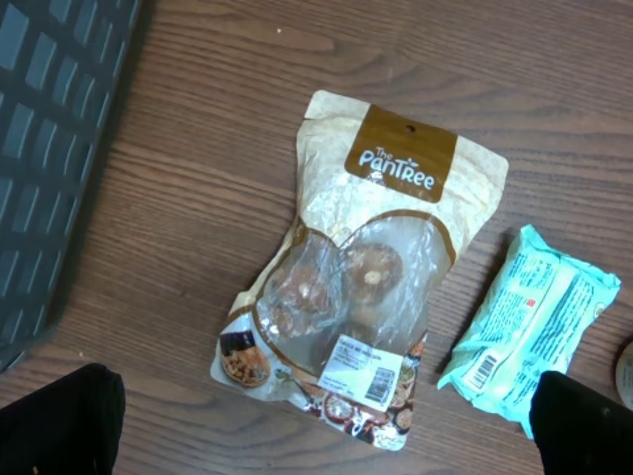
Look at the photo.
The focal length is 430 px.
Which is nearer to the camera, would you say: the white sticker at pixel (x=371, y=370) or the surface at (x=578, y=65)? the white sticker at pixel (x=371, y=370)
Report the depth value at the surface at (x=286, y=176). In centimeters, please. 32.4 centimeters
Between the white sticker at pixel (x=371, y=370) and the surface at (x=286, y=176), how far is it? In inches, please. 6.0 inches
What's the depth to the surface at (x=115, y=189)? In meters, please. 0.327 meters
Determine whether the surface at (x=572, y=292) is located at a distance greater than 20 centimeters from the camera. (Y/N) Y
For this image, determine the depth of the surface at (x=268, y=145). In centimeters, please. 32.6 centimeters
